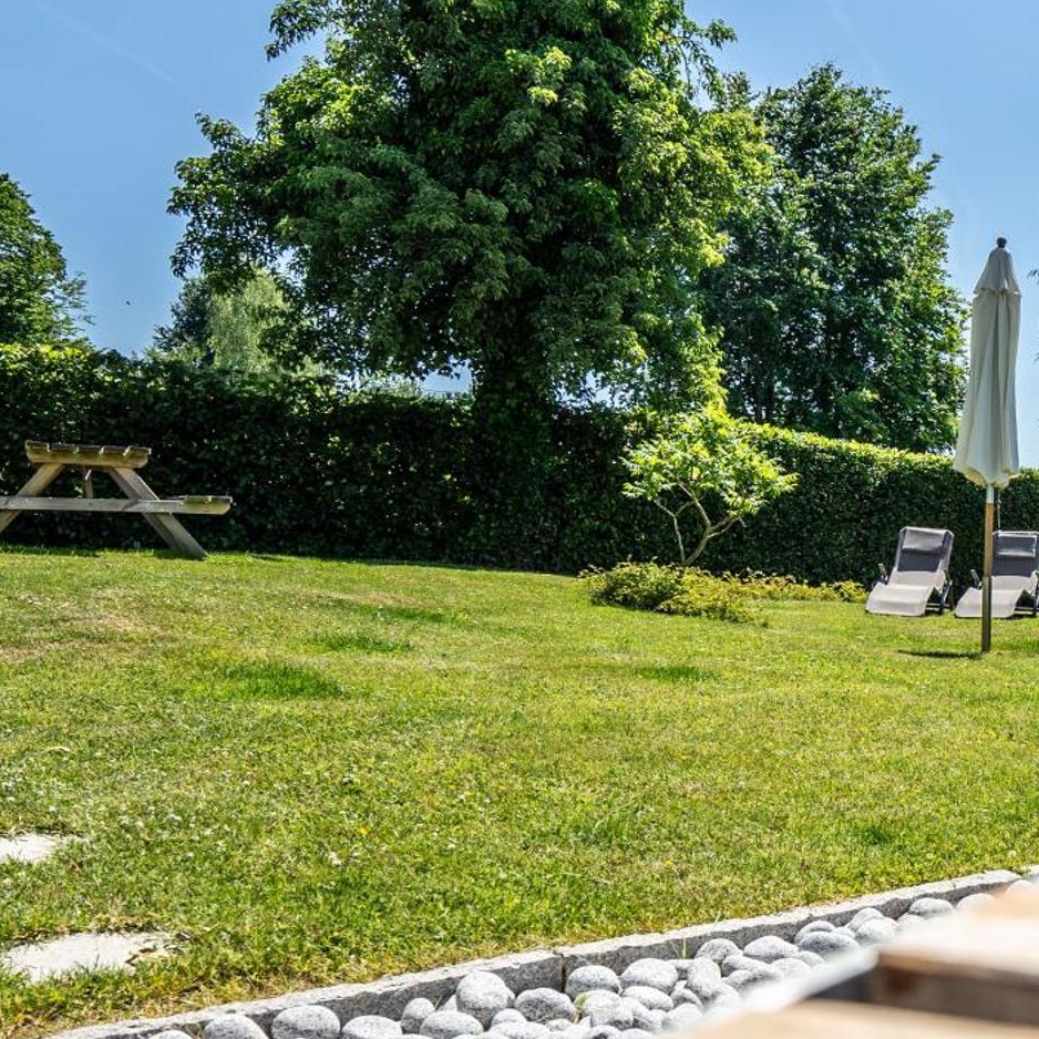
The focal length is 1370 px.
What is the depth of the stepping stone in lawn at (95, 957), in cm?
291.8
